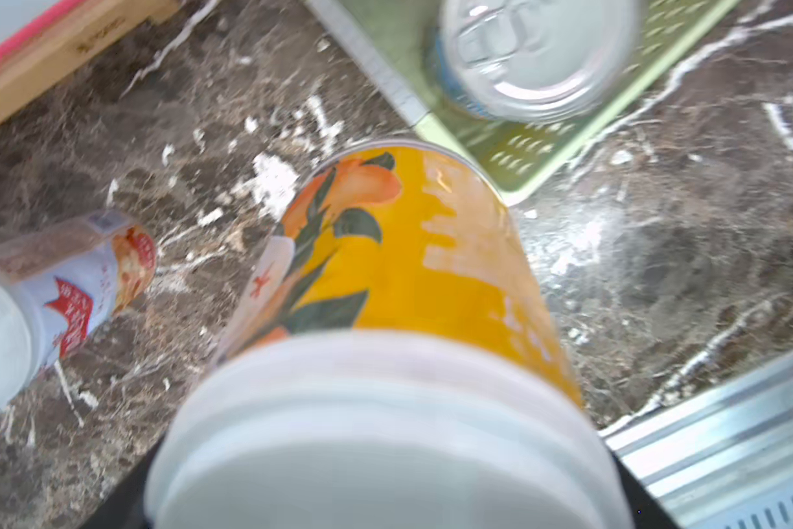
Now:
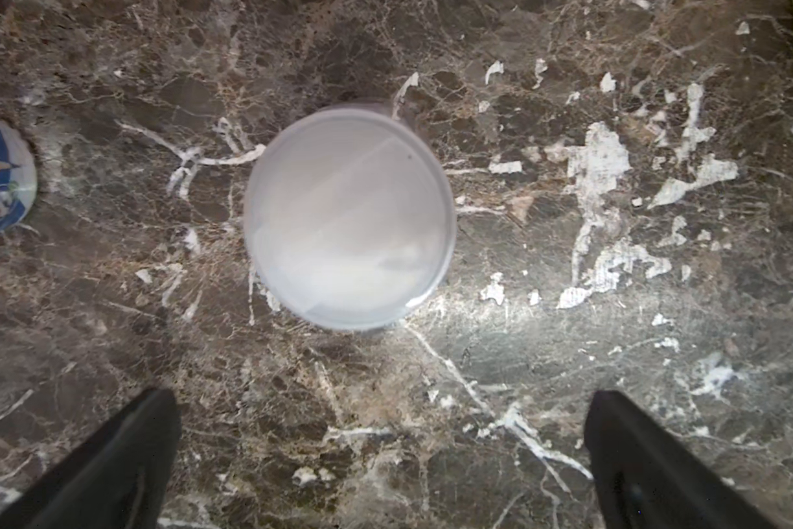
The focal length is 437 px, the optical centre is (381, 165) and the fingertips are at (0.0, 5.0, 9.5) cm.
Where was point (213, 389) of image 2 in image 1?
[77, 491]
